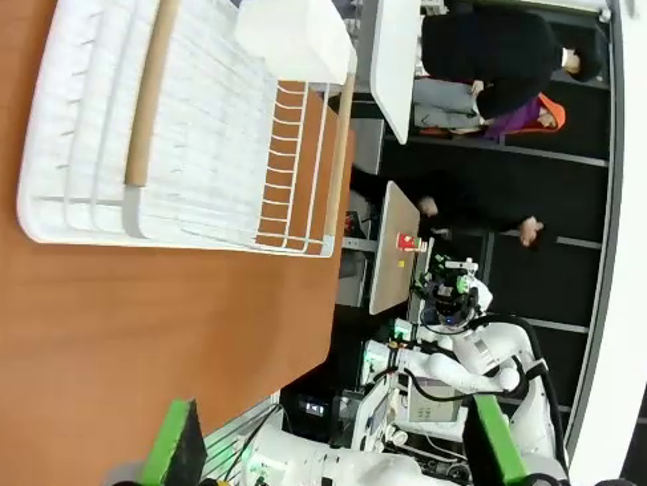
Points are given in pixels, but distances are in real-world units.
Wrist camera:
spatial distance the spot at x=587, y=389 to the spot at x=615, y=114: 289 centimetres
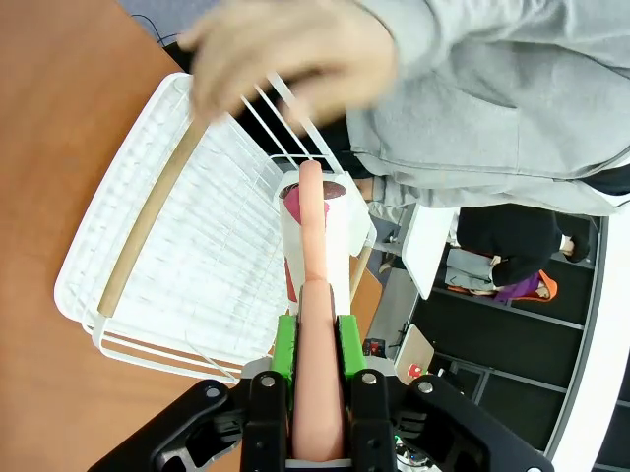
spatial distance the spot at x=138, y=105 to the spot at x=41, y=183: 14 centimetres
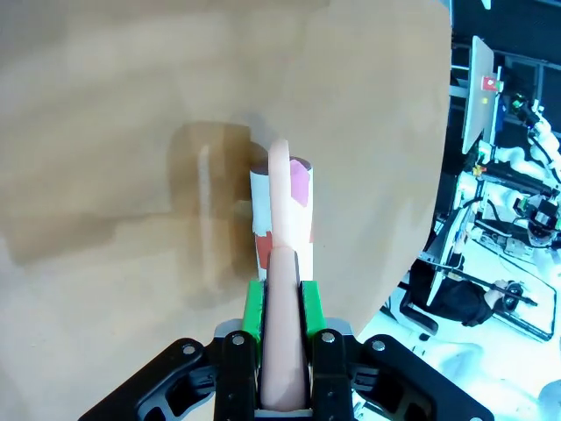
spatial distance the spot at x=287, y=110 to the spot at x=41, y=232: 18 centimetres
